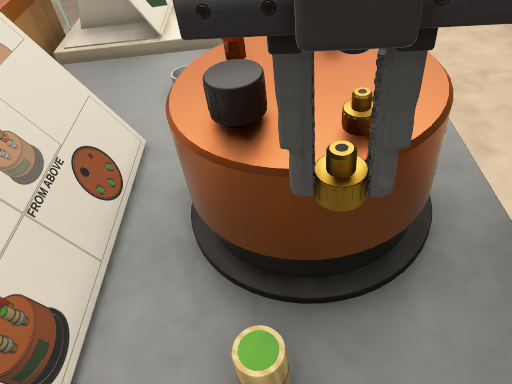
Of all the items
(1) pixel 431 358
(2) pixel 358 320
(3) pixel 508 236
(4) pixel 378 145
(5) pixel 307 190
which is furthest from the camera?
(3) pixel 508 236

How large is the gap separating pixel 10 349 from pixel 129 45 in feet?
2.024

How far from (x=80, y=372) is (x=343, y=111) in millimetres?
301

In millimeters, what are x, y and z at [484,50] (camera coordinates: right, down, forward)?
(1186, -734, 2168)

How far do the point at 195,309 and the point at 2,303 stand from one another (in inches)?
6.08

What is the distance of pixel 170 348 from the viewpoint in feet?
1.175

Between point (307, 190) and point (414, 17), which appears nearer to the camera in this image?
point (414, 17)

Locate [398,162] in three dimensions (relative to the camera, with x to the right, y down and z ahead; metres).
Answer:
(0.099, -0.020, 0.289)

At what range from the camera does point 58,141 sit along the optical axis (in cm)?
44.3

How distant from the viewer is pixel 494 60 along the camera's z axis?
2087mm

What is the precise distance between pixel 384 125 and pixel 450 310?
0.254 meters

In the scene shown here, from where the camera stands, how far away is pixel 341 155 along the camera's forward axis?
0.608 feet

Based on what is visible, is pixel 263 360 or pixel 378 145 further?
pixel 263 360

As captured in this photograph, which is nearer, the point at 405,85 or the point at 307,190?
the point at 405,85

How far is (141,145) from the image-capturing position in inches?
22.13

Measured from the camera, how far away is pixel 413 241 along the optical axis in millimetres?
398

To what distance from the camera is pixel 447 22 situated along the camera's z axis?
0.409 ft

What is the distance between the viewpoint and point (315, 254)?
338mm

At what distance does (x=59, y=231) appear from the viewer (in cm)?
39.5

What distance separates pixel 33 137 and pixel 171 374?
0.266 m

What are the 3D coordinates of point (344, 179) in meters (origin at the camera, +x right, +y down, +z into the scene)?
(0.041, -0.006, 0.191)

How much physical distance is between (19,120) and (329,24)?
1.304ft

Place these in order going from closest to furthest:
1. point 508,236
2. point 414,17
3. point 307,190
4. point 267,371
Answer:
point 414,17 < point 307,190 < point 267,371 < point 508,236
